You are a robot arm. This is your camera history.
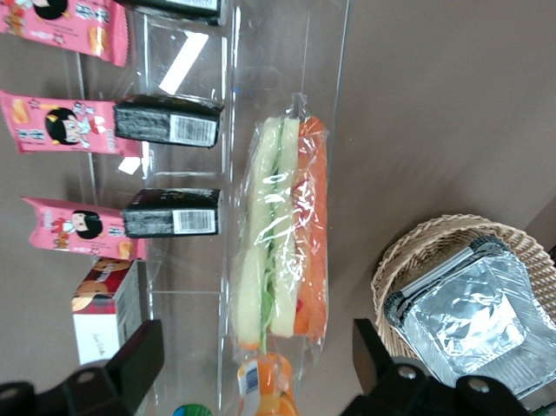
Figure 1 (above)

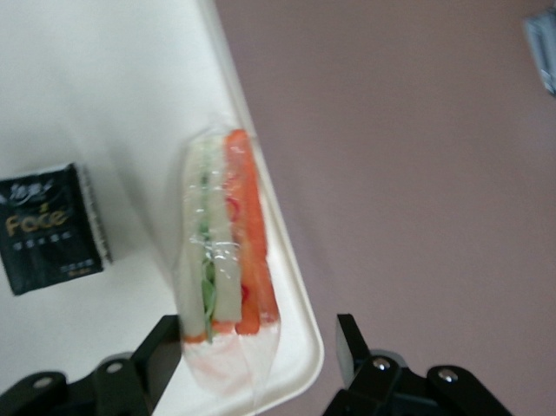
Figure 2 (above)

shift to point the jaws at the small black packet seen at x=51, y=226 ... left by 13.1 cm, up by 3.6 cm
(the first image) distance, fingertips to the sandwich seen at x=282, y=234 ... 5.5 cm
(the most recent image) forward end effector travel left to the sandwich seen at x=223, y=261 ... 0.7 cm
